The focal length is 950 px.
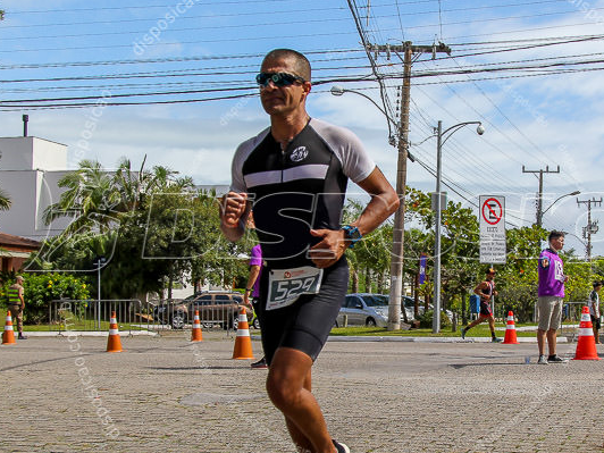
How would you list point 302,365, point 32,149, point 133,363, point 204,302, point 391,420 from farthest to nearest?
point 32,149 → point 204,302 → point 133,363 → point 391,420 → point 302,365

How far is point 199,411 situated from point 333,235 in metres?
4.57

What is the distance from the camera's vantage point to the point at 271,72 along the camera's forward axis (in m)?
4.28

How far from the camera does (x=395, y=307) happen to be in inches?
1121

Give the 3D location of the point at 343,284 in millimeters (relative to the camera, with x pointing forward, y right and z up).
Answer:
(4290, 189, -263)

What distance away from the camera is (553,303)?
42.2 ft

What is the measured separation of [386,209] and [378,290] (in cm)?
4438

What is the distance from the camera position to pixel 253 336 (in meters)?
25.8

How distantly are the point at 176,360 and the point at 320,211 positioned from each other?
10.8m

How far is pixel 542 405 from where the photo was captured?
843cm

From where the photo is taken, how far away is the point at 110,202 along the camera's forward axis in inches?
1701

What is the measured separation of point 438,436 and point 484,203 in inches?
866

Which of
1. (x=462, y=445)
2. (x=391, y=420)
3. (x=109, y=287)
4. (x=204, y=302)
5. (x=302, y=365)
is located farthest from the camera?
(x=109, y=287)

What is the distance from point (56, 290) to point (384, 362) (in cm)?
1934

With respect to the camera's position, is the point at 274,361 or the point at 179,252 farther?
the point at 179,252

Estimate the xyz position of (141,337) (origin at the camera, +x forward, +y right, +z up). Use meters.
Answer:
(25.96, -4.32, -3.02)

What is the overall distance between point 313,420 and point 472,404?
4801 mm

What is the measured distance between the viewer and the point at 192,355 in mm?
15808

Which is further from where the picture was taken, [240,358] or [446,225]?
[446,225]

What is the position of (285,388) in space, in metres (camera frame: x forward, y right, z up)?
(3.97, -0.07, -0.68)

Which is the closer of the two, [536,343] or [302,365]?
[302,365]

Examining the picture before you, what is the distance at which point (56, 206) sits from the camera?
146ft

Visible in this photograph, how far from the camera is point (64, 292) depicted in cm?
3129
